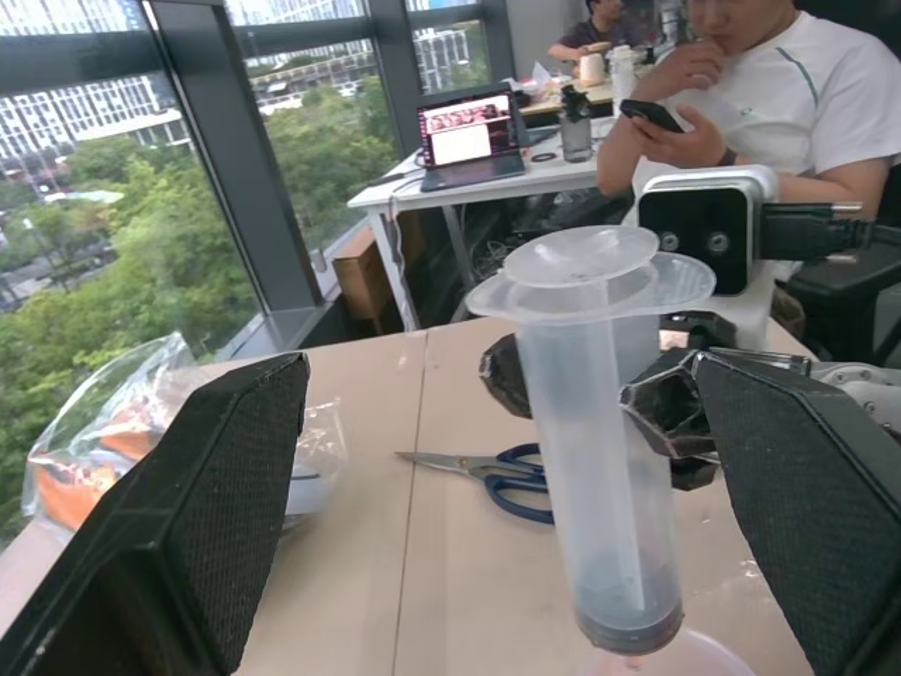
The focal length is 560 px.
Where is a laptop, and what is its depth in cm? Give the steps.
Pixel: (468, 133)
Edge pixels: (422, 147), (518, 132)
Apparent size = √((518 - 422)² + (147 - 132)²) = 97 px
True size ≈ 28.2 cm
Depth = focal length × true size / apparent size = 560 × 28.2 / 97 = 162.8 cm
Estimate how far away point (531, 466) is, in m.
0.432
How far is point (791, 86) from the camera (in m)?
0.886
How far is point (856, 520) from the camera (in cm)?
6.2
